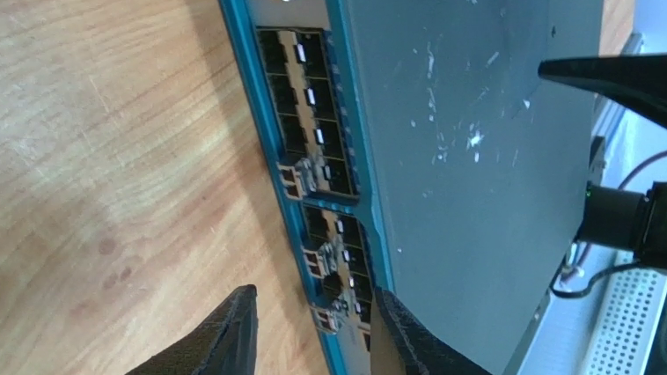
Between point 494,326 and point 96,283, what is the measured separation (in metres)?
0.245

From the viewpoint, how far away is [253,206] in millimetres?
207

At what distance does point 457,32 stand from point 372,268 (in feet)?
0.306

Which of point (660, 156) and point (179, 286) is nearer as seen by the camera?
point (179, 286)

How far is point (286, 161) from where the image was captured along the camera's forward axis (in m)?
0.196

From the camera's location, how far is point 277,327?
0.231m

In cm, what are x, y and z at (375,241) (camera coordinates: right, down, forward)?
(1.4, 1.9, 20.0)

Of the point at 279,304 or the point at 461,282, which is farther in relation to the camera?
the point at 461,282

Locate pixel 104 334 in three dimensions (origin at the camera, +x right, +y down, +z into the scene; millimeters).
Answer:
(-67, 43, 162)

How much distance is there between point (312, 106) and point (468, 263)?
13.1 centimetres

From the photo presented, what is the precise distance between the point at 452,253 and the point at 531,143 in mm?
103

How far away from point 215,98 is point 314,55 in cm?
3.5

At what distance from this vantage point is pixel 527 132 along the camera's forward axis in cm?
31.4

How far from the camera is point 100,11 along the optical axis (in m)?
0.146

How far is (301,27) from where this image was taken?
170 millimetres

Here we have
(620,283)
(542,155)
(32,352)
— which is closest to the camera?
(32,352)

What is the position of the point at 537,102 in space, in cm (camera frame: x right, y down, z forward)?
(11.1, -4.6, 31.9)

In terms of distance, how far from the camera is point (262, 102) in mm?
192

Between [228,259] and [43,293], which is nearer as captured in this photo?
[43,293]

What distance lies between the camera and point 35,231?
14.0cm

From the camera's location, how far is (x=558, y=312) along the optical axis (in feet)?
2.254

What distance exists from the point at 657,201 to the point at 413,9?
46.4 centimetres

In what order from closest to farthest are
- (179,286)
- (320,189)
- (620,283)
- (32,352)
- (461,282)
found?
(32,352) → (179,286) → (320,189) → (461,282) → (620,283)
